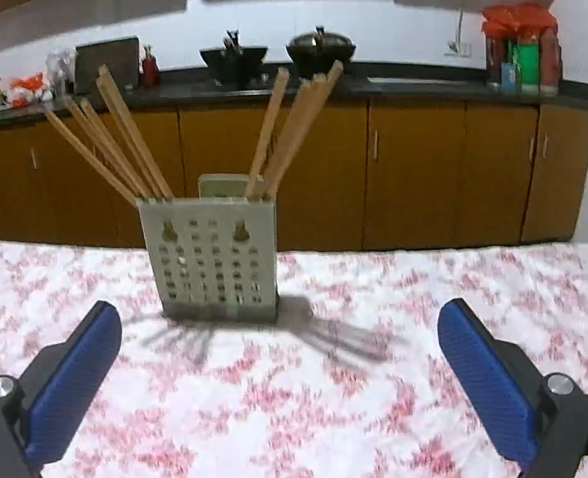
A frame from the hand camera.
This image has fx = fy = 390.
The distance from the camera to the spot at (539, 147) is 1.45 meters.
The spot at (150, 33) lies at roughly 1.79 meters from the camera.
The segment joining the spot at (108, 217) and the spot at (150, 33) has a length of 1.03 meters.
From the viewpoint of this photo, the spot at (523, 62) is 1.59 meters away.
